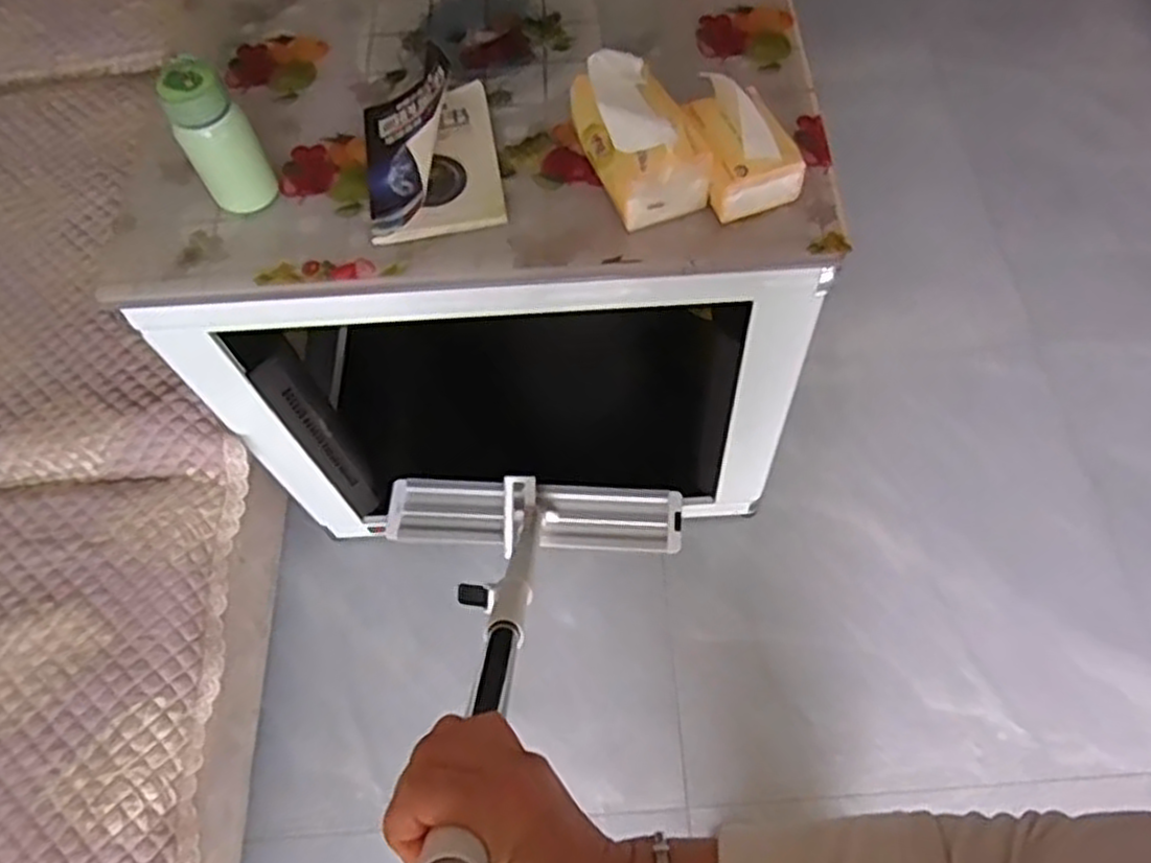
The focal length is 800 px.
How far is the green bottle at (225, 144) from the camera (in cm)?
83.6
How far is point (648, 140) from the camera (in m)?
0.79
